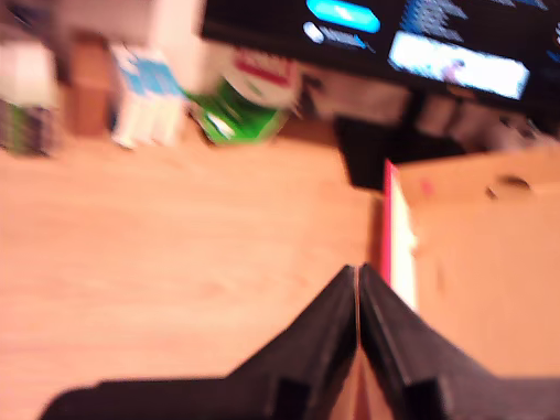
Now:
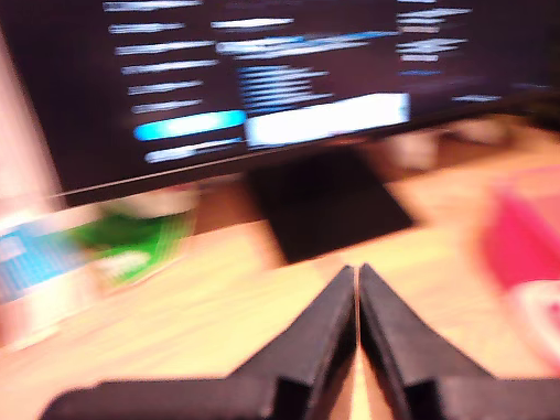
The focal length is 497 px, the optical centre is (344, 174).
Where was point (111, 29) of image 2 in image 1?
out of view
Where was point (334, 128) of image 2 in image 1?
[451, 75]
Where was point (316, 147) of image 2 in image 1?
[426, 85]
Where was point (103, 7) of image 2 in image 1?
out of view
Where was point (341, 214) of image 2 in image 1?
hidden
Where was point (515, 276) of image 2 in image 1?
out of view
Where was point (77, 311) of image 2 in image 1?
[168, 141]
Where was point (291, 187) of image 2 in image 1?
[380, 139]
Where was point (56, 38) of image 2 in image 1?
out of view
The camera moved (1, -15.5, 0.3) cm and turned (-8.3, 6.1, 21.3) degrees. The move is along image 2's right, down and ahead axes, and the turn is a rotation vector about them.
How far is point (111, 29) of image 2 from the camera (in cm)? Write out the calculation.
Same point in image 1: out of view, so can't triangulate
Depth ≈ 37.7 cm
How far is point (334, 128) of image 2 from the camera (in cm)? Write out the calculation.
Same point in image 1: (451, 75)
Lens distortion: small
Without the rotation = (451, 75) rotated by (8.3, -6.1, -21.3) degrees = (343, -23)
Parallax in y = -23 − 128 = -151 px
Pixels from centre = -23 − 174 = -197 px
Depth = (focal length × move down − pixels from centre × move ahead) / parallax = (497 × (-15.5) − (-197) × 0.3) / (-151) = (-7703.5 − (-59.1)) / (-151) = -7644.4 / (-151) = 50.6 cm
